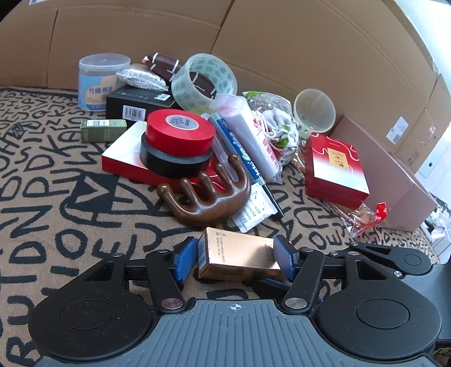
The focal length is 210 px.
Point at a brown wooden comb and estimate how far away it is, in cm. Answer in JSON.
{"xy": [206, 198], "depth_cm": 20.1}
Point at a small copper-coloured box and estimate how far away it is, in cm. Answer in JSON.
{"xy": [240, 254], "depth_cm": 13.7}
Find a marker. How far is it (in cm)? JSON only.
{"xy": [240, 150], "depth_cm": 23.2}
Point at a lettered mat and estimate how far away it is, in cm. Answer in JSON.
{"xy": [56, 181], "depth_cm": 15.5}
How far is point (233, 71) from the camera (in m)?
0.36
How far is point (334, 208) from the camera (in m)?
0.31
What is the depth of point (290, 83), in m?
0.39
